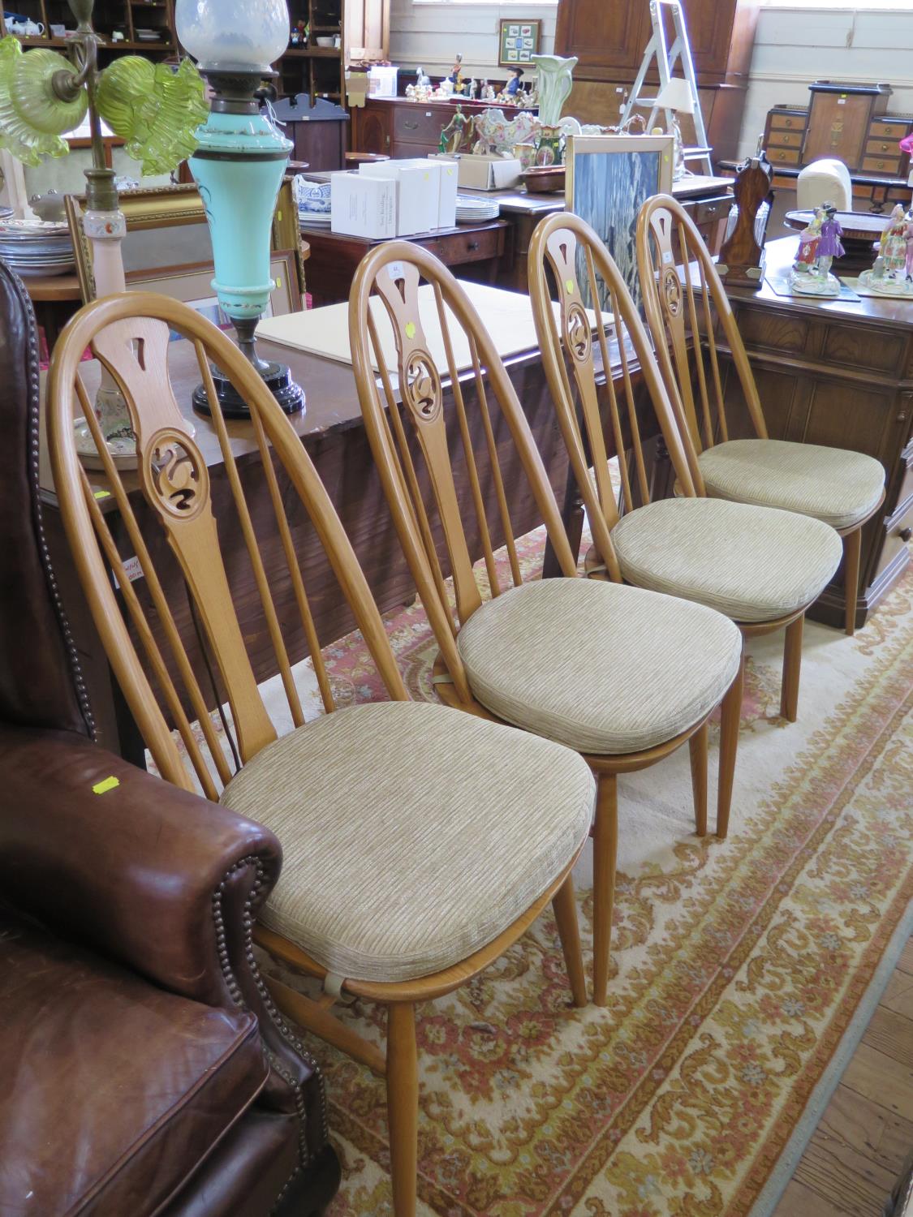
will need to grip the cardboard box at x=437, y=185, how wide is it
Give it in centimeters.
About 24.4 centimeters, judging by the image.

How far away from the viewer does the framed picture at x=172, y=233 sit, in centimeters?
About 264.0 centimeters from the camera.

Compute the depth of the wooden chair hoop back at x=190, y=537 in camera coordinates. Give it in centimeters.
Roughly 173.0 centimeters.

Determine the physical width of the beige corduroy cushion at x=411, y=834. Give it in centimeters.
roughly 37.4 centimeters

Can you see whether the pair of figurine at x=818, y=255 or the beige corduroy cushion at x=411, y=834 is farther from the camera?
The pair of figurine is further.

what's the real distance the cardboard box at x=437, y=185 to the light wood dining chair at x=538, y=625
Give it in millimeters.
Roughly 1682 millimeters.

